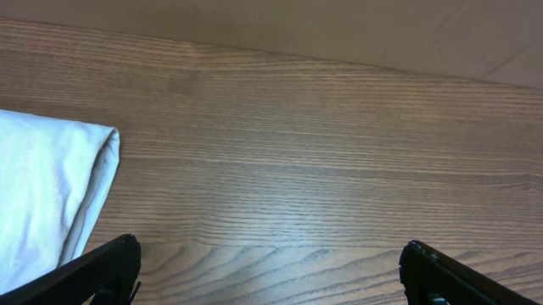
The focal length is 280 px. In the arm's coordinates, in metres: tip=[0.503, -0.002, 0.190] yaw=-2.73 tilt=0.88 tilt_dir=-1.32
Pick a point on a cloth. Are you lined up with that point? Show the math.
Cloth: at (59, 152)
Where the gripper would land if it went straight down: (234, 264)
Error right in the picture ≈ -0.157 m
Error up in the picture ≈ 0.085 m
Picture right, in the arm's axes = (cos(yaw), sin(yaw)) = (cos(-2.73), sin(-2.73)) = (-0.916, -0.400)
Picture up, in the arm's axes = (-sin(yaw), cos(yaw)) = (0.400, -0.916)
Move = error right × picture right + error up × picture up = -0.157 × (-0.916, -0.400) + 0.085 × (0.400, -0.916) = (0.178, -0.015) m
Goal = tip + move = (0.503, -0.002) + (0.178, -0.015) = (0.681, -0.017) m
Distance to move = √(0.178² + (-0.015)²) = 0.179 m
Lined up (within 0.02 m)? 0.179 ≥ 0.02, so no
